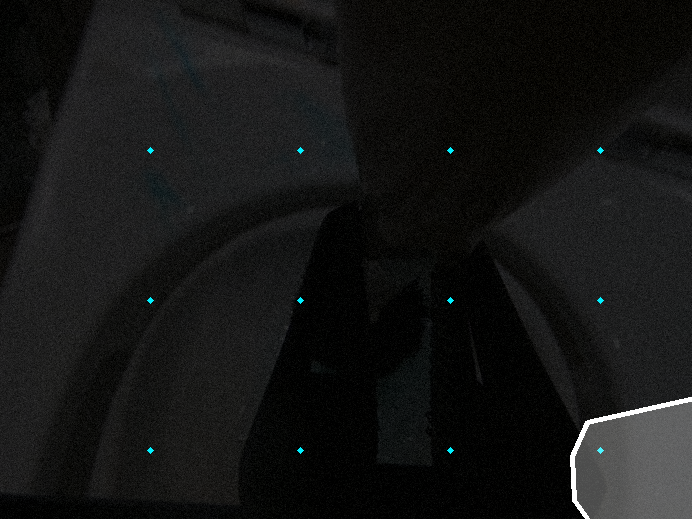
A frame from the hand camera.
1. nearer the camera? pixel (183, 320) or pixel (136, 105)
Pixel (136, 105)
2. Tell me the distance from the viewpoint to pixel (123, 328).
27.7 cm
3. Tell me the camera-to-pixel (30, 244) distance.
25.7 cm
